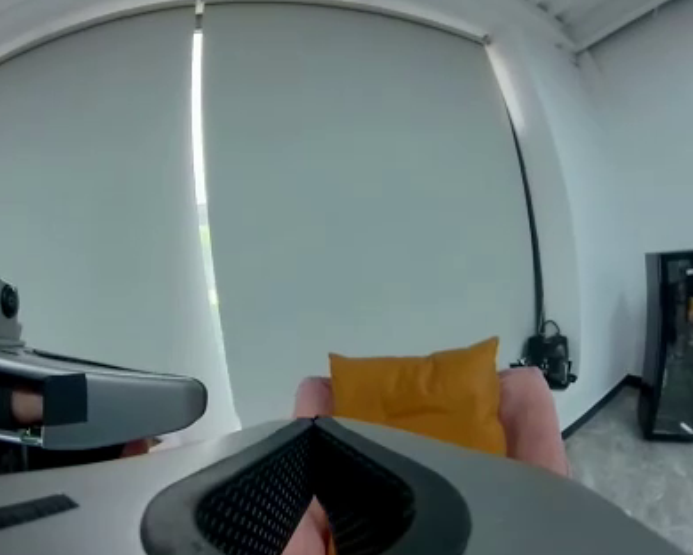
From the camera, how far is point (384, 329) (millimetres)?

1110 millimetres

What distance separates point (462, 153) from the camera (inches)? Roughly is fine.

51 inches

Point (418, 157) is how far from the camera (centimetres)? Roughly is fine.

118 centimetres

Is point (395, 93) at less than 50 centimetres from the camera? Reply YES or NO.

NO

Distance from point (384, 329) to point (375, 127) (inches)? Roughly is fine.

35 inches

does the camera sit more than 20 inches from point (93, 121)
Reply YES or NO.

YES

